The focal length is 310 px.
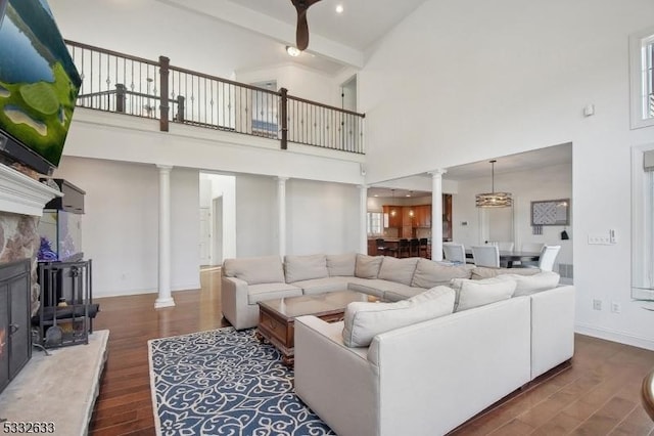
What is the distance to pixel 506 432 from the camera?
6.37 ft

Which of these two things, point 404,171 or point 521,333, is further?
point 404,171

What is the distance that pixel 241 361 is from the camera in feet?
9.69

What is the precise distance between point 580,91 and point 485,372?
3.67 meters

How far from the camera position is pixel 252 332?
379 centimetres

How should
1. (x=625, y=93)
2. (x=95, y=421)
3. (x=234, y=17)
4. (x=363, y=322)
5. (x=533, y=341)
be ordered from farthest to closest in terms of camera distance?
(x=234, y=17) → (x=625, y=93) → (x=533, y=341) → (x=95, y=421) → (x=363, y=322)

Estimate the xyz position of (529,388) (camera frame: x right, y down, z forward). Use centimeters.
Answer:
(161, 135, 248)

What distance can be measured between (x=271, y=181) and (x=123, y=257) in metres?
3.54

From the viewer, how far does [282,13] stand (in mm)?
6109

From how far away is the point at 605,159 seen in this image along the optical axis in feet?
11.8

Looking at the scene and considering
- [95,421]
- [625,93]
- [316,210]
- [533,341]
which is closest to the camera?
[95,421]

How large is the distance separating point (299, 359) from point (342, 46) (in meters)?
7.20

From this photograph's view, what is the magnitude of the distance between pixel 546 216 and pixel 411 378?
22.2 feet

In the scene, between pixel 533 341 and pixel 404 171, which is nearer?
pixel 533 341

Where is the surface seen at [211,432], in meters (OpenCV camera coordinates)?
(-0.72, 1.33, 1.94)

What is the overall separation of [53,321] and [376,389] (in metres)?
2.81

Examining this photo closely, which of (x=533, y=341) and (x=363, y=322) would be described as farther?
(x=533, y=341)

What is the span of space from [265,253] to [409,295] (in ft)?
15.7

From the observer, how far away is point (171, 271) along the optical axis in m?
6.35

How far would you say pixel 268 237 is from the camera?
25.8ft

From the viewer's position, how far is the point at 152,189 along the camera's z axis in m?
6.29

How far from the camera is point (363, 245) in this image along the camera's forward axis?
7570 millimetres

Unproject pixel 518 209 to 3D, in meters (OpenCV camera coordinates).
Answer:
(4.47, -0.20, 7.30)
